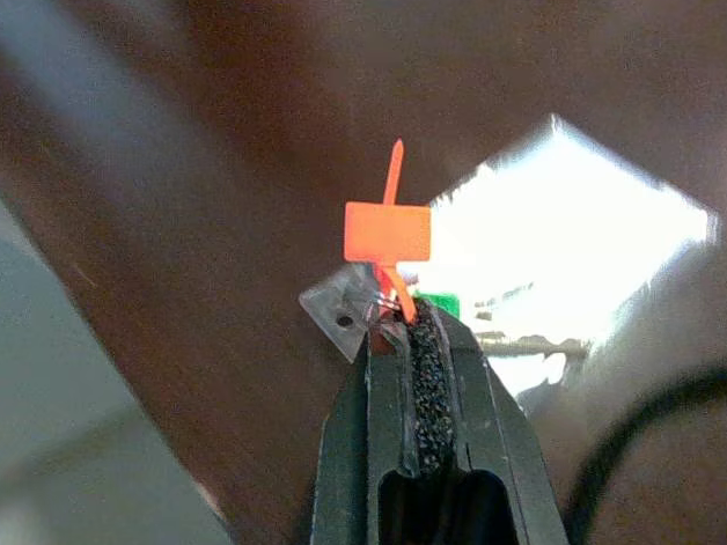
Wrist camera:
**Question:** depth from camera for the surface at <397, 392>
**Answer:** 7.6 centimeters

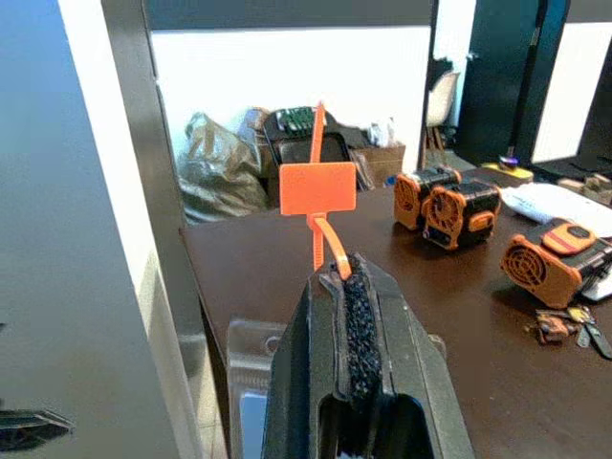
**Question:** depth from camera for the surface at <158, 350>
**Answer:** 58.4 centimeters

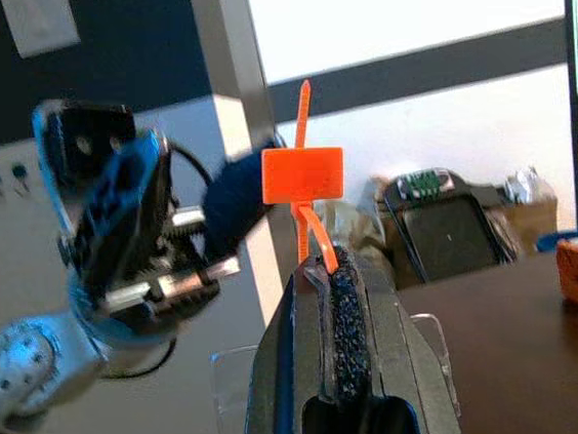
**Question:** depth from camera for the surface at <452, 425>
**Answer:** 6.4 centimeters

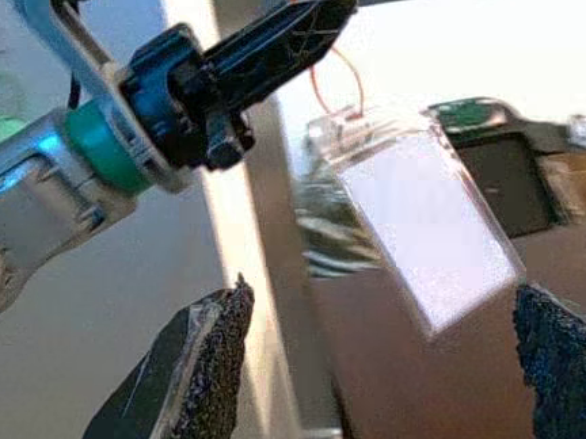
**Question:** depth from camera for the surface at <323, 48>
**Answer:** 27.2 centimeters

